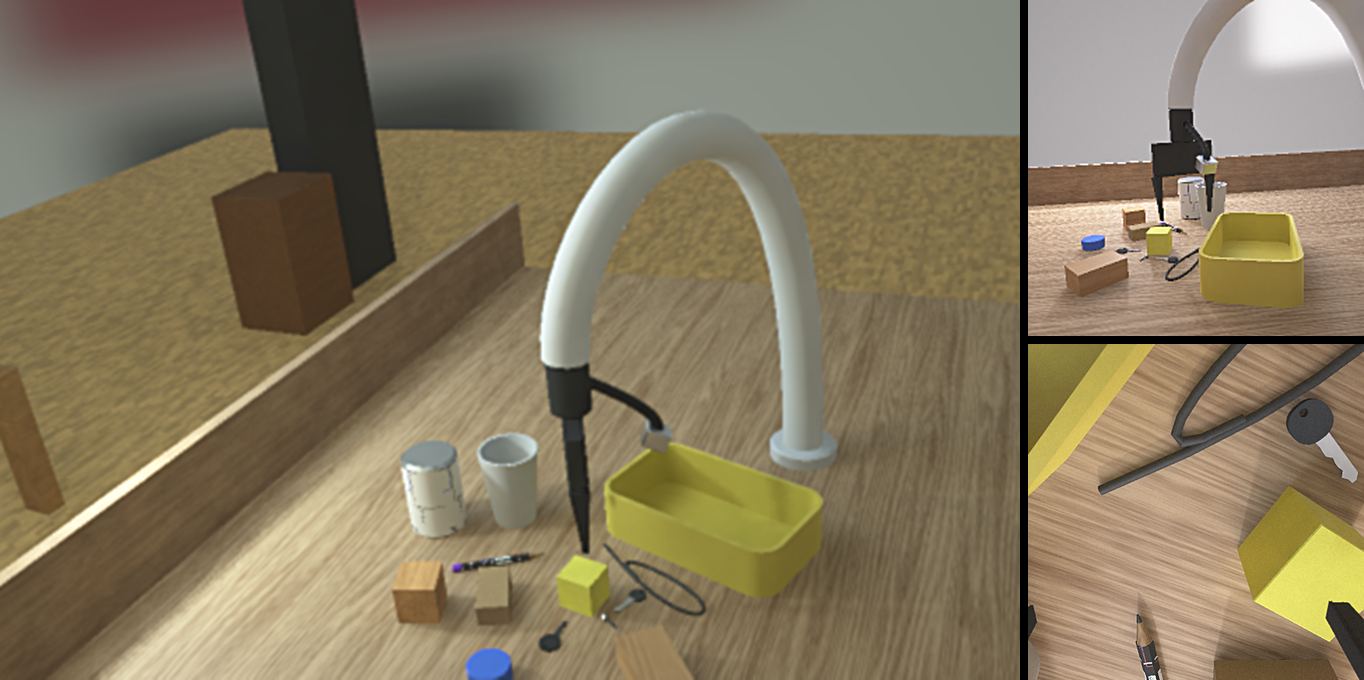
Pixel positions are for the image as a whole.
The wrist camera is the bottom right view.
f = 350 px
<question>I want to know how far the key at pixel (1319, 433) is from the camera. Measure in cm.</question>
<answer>roughly 16.4 cm</answer>
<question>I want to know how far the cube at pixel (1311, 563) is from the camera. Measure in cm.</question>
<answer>roughly 14.6 cm</answer>
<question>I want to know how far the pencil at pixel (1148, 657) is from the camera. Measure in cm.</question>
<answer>roughly 20.8 cm</answer>
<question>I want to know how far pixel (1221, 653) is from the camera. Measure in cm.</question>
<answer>roughly 22.3 cm</answer>
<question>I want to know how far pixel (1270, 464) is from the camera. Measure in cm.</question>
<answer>roughly 17.3 cm</answer>
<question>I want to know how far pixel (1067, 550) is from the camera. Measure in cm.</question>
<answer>roughly 18.7 cm</answer>
